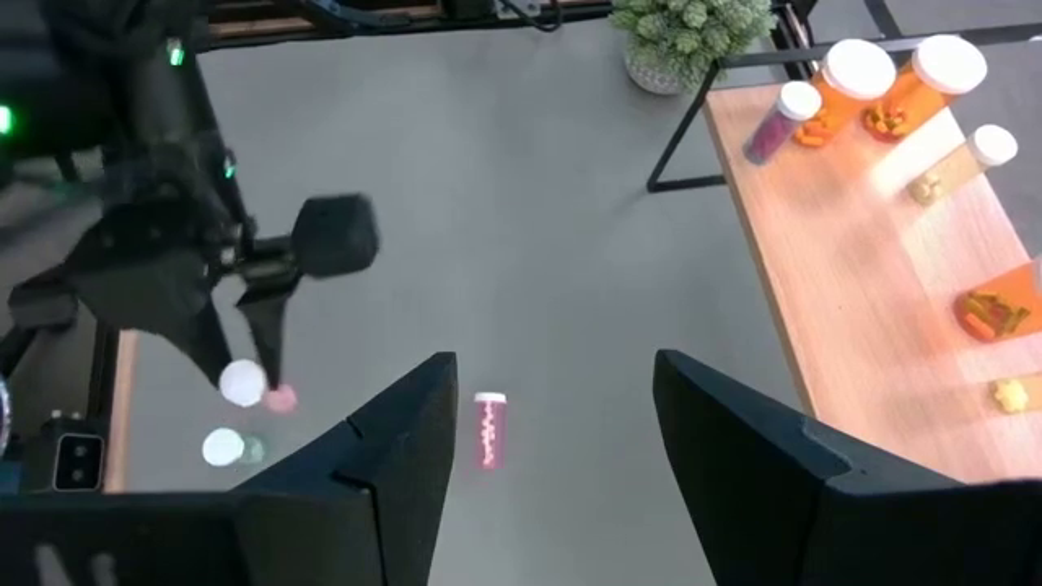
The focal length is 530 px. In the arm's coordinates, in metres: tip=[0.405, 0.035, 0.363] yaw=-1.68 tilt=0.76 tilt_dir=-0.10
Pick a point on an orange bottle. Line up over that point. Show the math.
Orange bottle: pixel (1000, 306)
Spot straight below the gripper: (532, 482)
Error right in the image ≈ 0.298 m
Error up in the image ≈ 0.098 m
Image right, in the arm's axes = (cos(yaw), sin(yaw)) = (cos(-1.68), sin(-1.68)) = (-0.109, -0.994)
Image up, in the arm's axes = (-sin(yaw), cos(yaw)) = (0.994, -0.109)
Move = error right × image right + error up × image up = 0.298 × (-0.109, -0.994) + 0.098 × (0.994, -0.109) = (0.065, -0.307) m
New position = tip + move = (0.405, 0.035) + (0.065, -0.307) = (0.470, -0.272) m
Length of the move = √(0.065² + (-0.307)²) = 0.314 m
Lined up before the move (within 0.02 m)? 0.314 ≥ 0.02, so no
